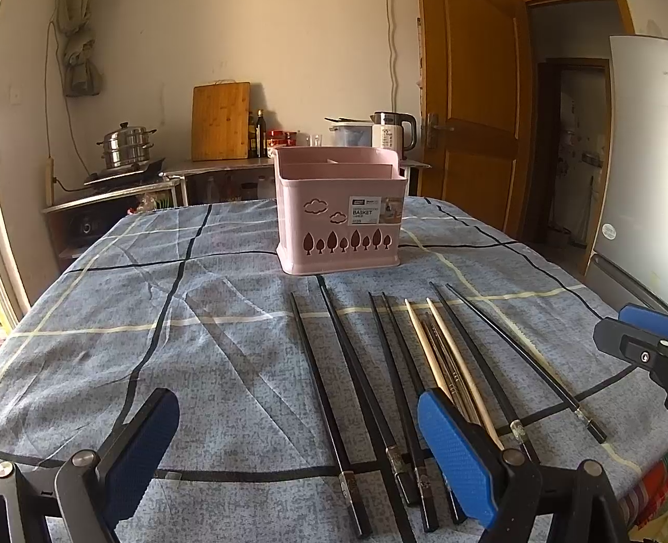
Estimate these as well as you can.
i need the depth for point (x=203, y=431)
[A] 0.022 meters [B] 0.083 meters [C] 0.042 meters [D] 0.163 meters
D

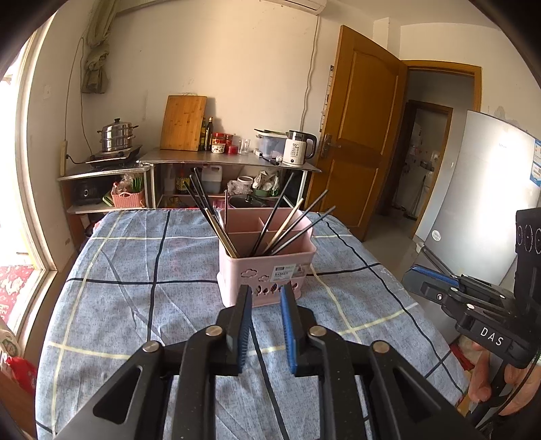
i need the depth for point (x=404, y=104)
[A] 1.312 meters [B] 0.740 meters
A

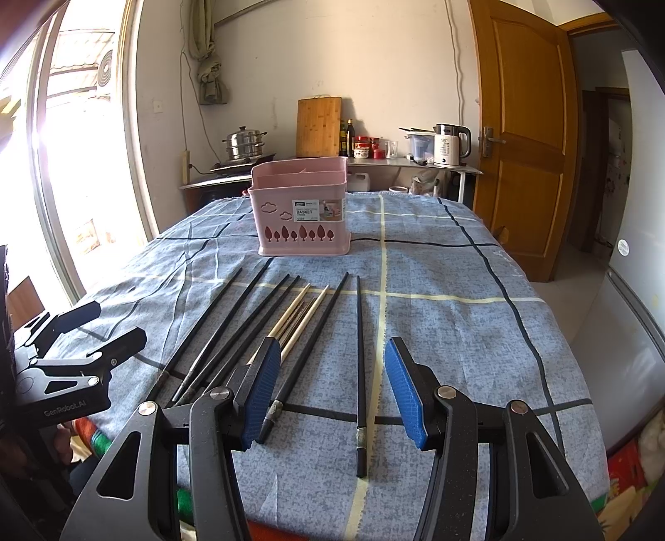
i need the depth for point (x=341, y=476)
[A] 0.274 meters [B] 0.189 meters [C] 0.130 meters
C

